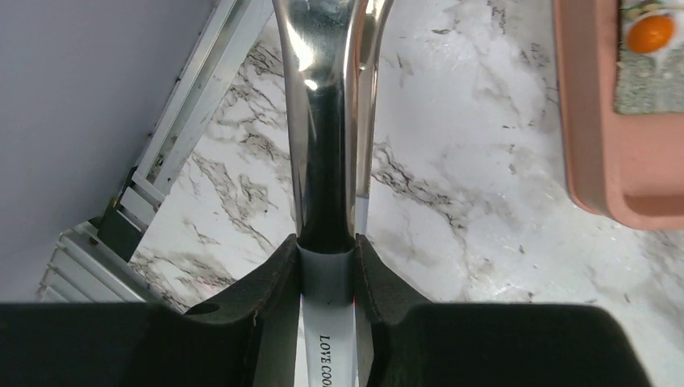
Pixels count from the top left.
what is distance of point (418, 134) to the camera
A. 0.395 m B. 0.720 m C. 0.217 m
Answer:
C
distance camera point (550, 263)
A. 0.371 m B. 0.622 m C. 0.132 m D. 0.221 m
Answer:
D
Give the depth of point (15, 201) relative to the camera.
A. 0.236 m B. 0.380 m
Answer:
A
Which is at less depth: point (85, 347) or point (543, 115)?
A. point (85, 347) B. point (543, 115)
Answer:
A
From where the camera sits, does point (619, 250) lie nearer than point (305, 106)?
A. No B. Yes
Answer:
A
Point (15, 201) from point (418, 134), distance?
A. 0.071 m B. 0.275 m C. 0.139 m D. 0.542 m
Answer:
B
